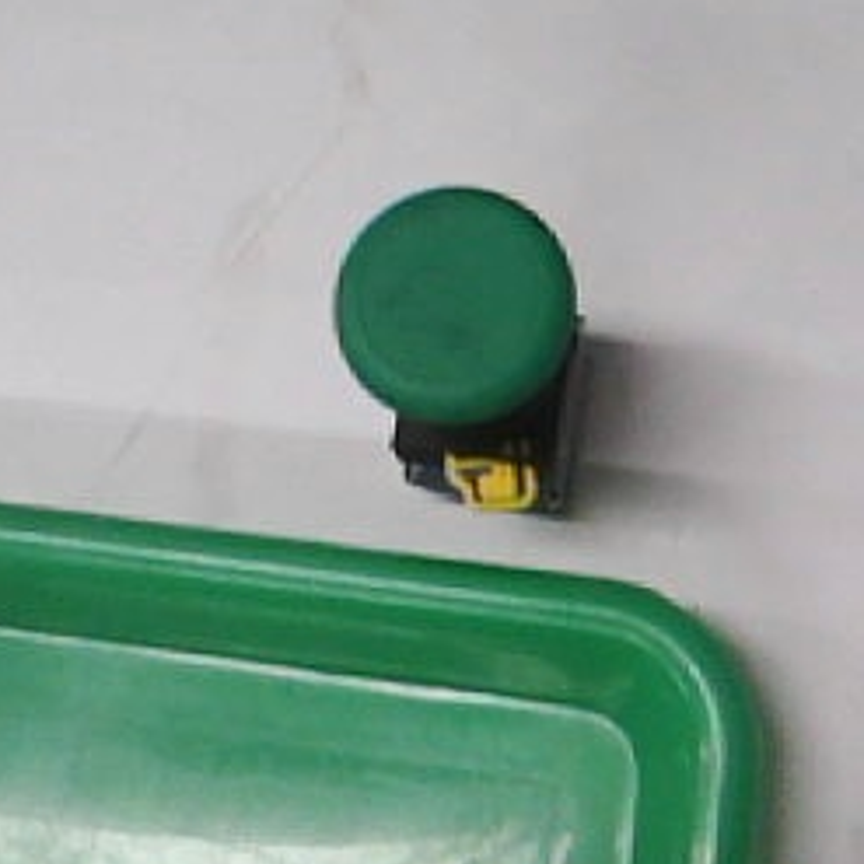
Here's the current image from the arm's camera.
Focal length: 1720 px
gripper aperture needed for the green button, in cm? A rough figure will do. My estimate is 4 centimeters.
